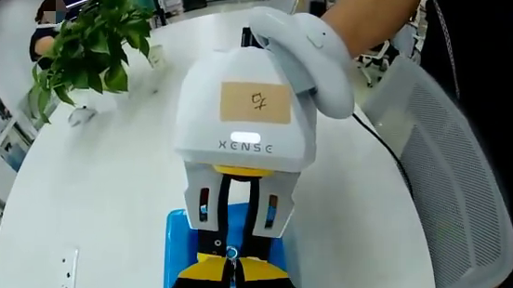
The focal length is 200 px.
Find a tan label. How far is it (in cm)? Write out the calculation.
Position in the image: (247, 101)
Opposite edges: (221, 101), (290, 104)
Apparent size = sqrt((290 - 221)^2 + (104 - 101)^2) = 69 px
Actual size ≈ 2.5 cm
Distance = focal length * actual size / apparent size = 200 * 2.5 / 69 = 7.2 cm
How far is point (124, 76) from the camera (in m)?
0.364
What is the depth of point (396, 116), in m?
0.281
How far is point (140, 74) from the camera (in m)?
0.588
